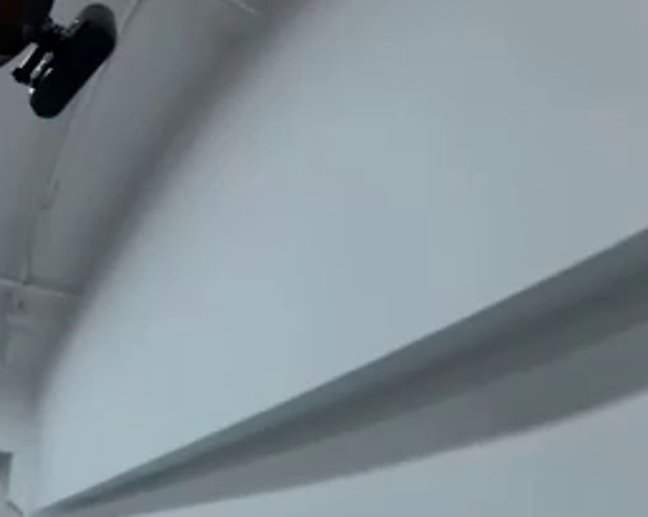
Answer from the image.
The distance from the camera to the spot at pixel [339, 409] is 33.1 inches.
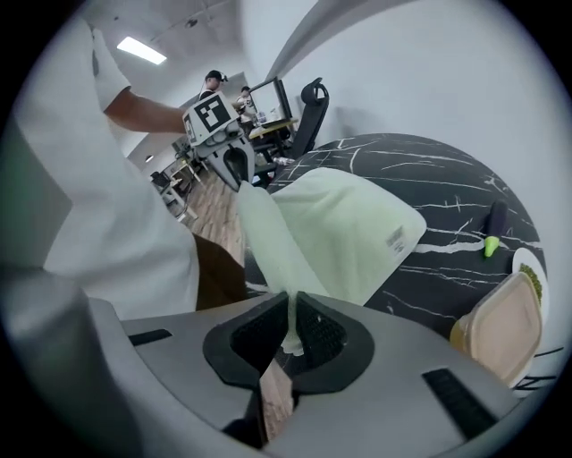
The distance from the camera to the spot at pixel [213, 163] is 9.0 inches.
